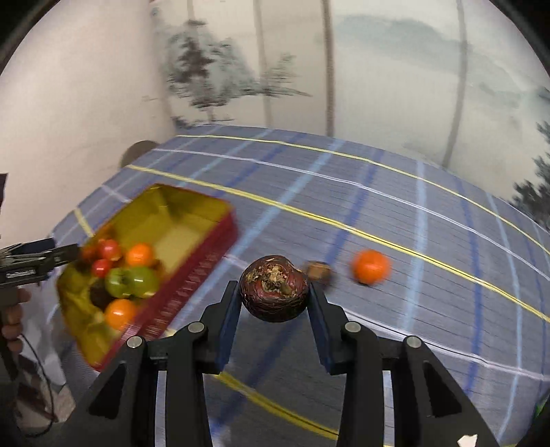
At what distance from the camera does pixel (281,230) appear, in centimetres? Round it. Looks like 27 centimetres.
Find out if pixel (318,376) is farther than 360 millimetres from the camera no
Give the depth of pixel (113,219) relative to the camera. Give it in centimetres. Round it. About 25 centimetres.
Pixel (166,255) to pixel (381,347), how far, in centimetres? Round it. Approximately 26 centimetres.
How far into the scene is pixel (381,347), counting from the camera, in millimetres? Somewhere near 65 millimetres.
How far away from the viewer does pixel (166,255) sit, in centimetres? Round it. 25 centimetres, roughly.
